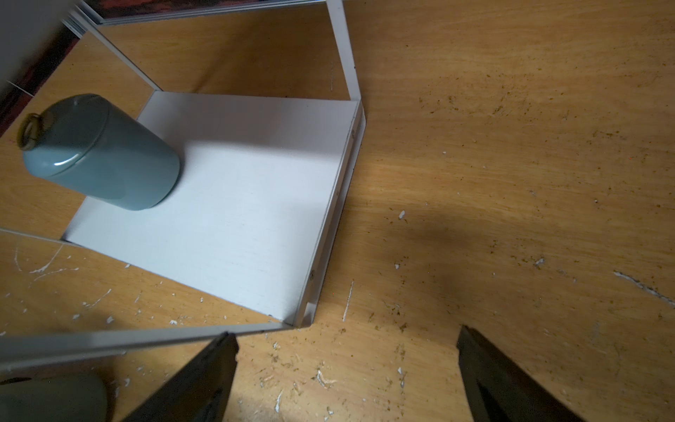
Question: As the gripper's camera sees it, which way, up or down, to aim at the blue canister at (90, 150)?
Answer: Up

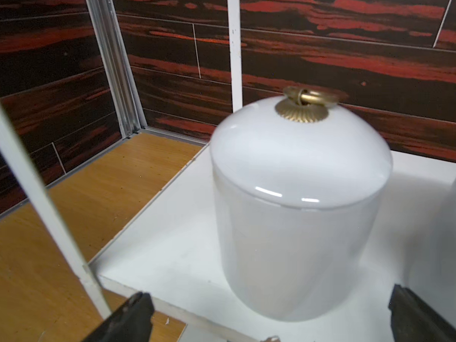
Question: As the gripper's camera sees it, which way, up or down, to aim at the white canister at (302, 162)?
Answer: Up

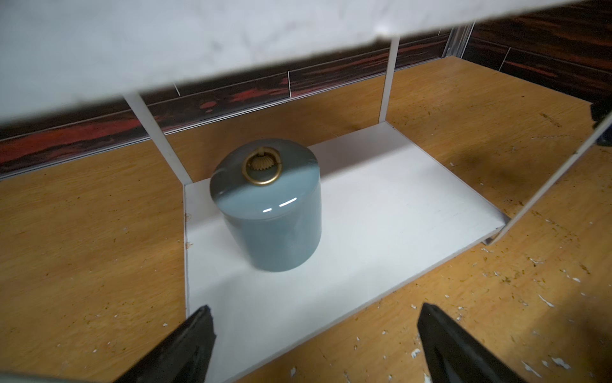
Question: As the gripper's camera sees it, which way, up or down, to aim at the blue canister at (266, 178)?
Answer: Up

